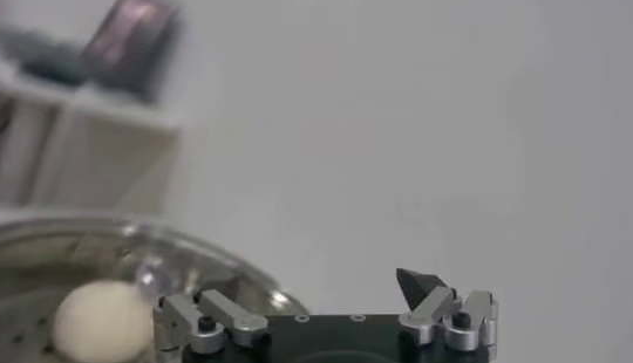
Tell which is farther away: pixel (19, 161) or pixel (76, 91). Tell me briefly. Pixel (19, 161) is deeper.
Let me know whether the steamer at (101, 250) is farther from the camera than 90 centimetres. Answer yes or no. No
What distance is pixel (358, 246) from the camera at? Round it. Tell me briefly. The depth is 60 centimetres.
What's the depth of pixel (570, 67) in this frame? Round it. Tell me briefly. That's 49 centimetres.
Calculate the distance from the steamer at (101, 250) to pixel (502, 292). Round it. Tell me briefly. Around 46 centimetres.
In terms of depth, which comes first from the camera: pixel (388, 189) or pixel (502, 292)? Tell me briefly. Pixel (502, 292) is closer to the camera.
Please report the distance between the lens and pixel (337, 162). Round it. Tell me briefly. That's 65 centimetres.
